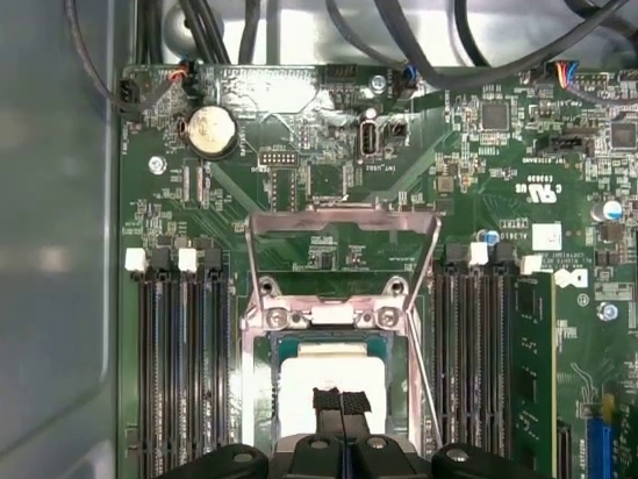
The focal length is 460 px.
Measure the straight-line distance from the point at (165, 281) to the cpu at pixel (306, 379). Use inches. A rough figure will do. Reply in plain English.
The vector from the point at (165, 281) to the cpu at pixel (306, 379) has a length of 3 inches.
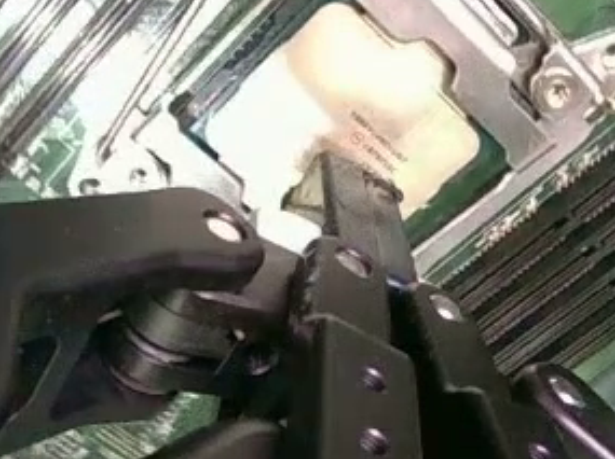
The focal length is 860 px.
Measure the straight-line distance from the point at (309, 412) to the point at (337, 52). Use inches. A rough figure will do. Reply in plain English.
The vector from the point at (309, 412) to the point at (337, 52) has a length of 4 inches.
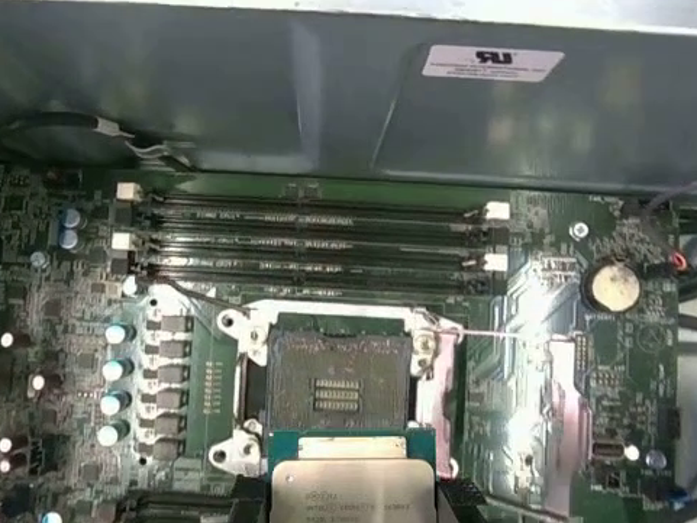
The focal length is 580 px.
Measure the straight-line distance from the socket at pixel (338, 384) to the point at (671, 116). Use inches. A rough figure will do. Reply in plain English.
The vector from the socket at pixel (338, 384) to the point at (671, 116) has a length of 6 inches.
